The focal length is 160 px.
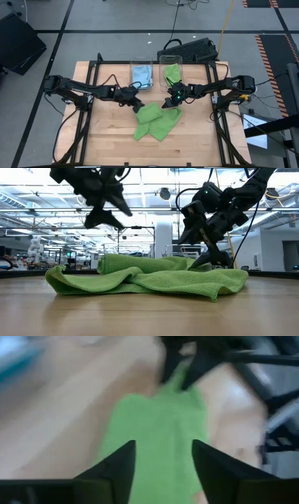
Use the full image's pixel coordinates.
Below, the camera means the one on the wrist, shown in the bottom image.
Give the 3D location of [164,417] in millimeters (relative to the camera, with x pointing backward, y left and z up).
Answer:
(-294, -28, 4)

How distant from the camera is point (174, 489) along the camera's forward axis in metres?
0.261

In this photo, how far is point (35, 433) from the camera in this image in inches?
7.40

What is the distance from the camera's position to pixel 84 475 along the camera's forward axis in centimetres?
6.0

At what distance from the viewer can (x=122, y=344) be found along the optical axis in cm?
29.5

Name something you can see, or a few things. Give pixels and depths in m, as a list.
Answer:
- green cloth (154,429): 0.276 m

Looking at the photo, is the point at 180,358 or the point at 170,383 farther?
the point at 170,383

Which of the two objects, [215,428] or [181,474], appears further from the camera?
[215,428]

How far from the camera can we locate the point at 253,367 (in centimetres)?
53.3

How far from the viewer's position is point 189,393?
0.344 m

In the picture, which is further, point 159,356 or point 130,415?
point 159,356

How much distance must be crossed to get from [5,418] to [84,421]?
85 mm

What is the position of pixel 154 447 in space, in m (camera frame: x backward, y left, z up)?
(-0.265, -0.009, -0.047)

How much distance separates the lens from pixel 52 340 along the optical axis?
0.756ft

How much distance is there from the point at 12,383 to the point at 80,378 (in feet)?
0.261

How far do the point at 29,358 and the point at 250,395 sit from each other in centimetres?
57.0

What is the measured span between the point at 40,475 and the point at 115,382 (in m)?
0.169

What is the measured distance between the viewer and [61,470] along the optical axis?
190mm
